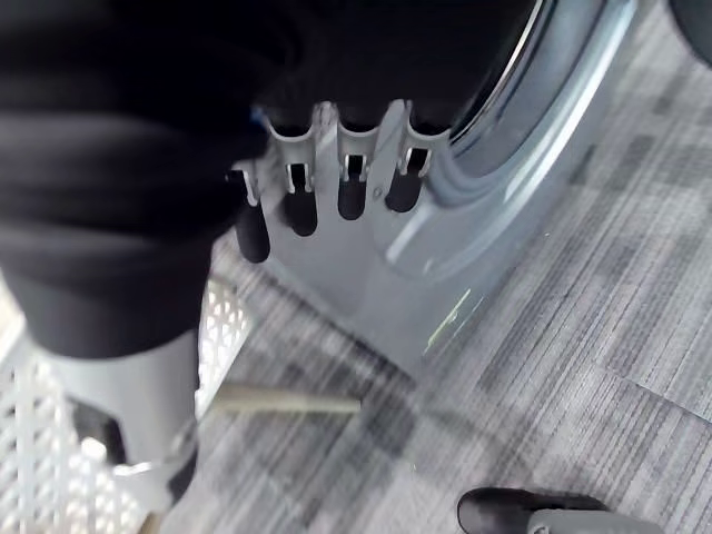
Determine the additional camera distance of point (549,257) over point (422,61). (in cm) Number only. 51.0
Determine the additional camera distance of point (417,395) over point (220,177). (in cm) Number only. 52.0
From the camera, how far is point (703,274)? (in cm) Number only. 48.6
